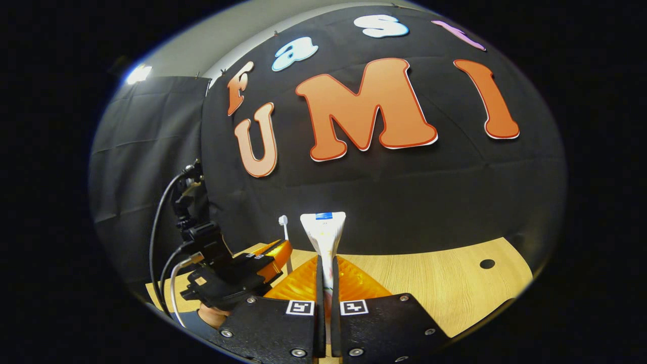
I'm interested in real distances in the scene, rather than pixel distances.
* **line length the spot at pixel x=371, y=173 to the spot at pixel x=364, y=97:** 0.234 metres
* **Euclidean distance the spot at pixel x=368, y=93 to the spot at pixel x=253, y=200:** 0.662 metres
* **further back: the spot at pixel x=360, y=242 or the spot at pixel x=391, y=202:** The spot at pixel x=360, y=242
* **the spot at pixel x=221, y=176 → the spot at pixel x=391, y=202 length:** 0.817 metres
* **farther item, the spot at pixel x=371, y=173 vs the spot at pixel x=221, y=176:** The spot at pixel x=221, y=176
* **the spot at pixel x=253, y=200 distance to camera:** 0.694 metres
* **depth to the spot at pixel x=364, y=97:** 0.360 metres
